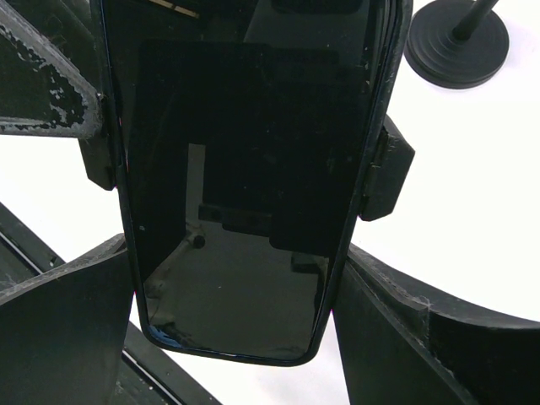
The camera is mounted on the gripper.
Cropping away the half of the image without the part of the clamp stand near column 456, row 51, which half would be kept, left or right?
right
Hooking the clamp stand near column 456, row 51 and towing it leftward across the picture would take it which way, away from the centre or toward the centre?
toward the centre
